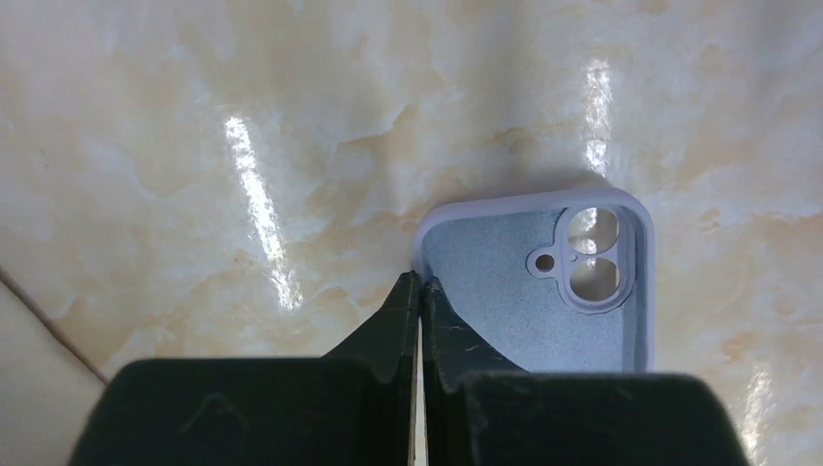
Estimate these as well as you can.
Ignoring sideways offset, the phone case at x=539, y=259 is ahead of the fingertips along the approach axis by 7 mm.
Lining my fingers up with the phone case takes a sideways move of 43 mm right.
